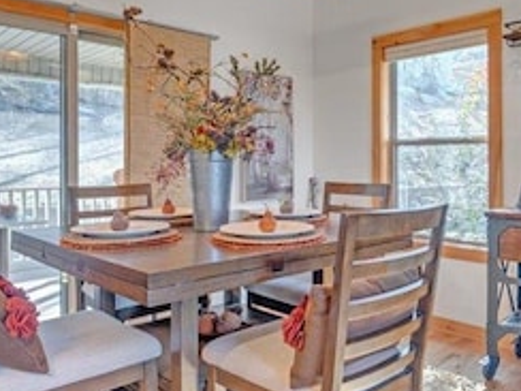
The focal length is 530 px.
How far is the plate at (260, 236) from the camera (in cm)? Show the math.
Edges: (218, 230), (317, 230)
Physical size ≈ 32.2 cm
Size in the image = 317 - 218 = 99 px
Distance from the camera = focal length · physical size / size in the image = 530 · 32.2 / 99 = 172.4 cm
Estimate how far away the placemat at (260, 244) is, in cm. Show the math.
Edges: (212, 241), (322, 240)
Physical size ≈ 33.9 cm
Size in the image = √((322 - 212)² + (241 - 240)²) = 110 px
Distance from the camera = focal length · physical size / size in the image = 530 · 33.9 / 110 = 163.3 cm
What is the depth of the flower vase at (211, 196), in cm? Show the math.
Edges: (210, 151), (210, 232)
Physical size ≈ 29.7 cm
Size in the image = 232 - 151 = 81 px
Distance from the camera = focal length · physical size / size in the image = 530 · 29.7 / 81 = 194.3 cm
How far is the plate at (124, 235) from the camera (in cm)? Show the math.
Edges: (69, 231), (169, 229)
Physical size ≈ 32.5 cm
Size in the image = √((169 - 69)² + (231 - 229)²) = 100 px
Distance from the camera = focal length · physical size / size in the image = 530 · 32.5 / 100 = 172.2 cm
